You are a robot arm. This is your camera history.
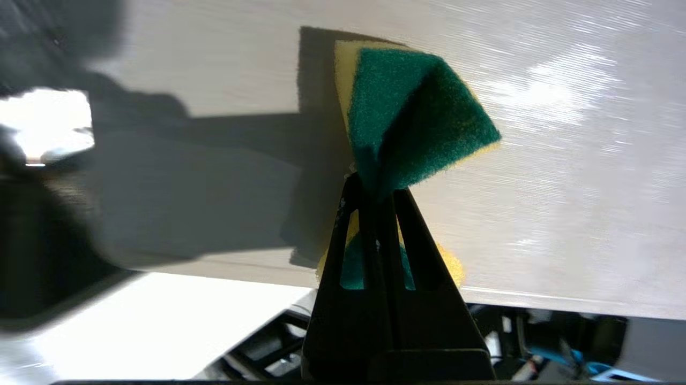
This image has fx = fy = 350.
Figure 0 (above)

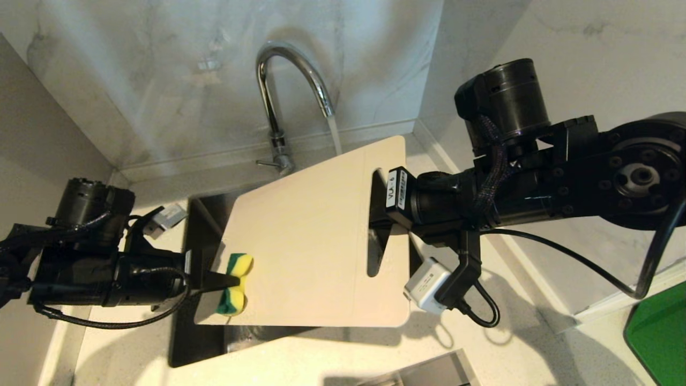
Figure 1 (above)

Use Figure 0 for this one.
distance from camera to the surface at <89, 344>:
20.1 cm
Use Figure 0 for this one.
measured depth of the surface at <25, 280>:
20.4 cm
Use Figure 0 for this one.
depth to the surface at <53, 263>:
21.6 cm
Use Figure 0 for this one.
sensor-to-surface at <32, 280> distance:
20.5 cm
